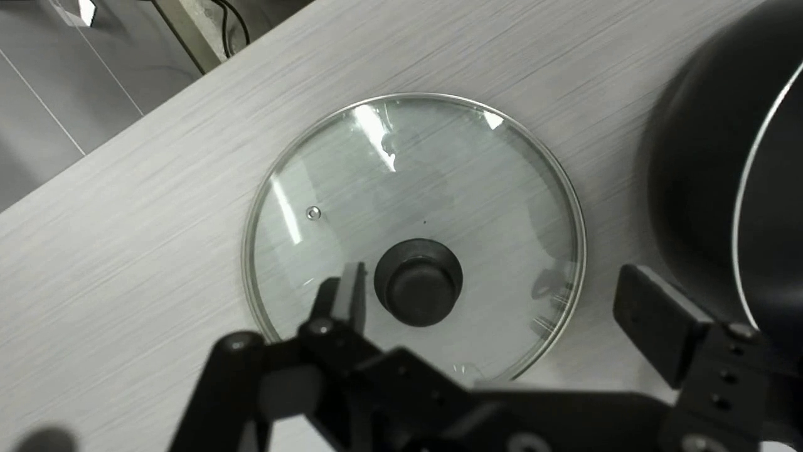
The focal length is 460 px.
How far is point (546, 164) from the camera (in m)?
0.331
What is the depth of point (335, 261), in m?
0.349
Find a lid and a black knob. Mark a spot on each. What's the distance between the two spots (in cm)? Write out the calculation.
Lid: at (416, 189), depth ≈ 33.4 cm
Black knob: at (419, 272), depth ≈ 28.0 cm
Difference in the image plane ≈ 5.5 cm
Depth difference = 33.4 - 28.0 = 5.4 cm
Total distance = √(difference in the image plane² + depth difference²) = √(5.5² + 5.4²) = 7.7 cm
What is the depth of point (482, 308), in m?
0.363
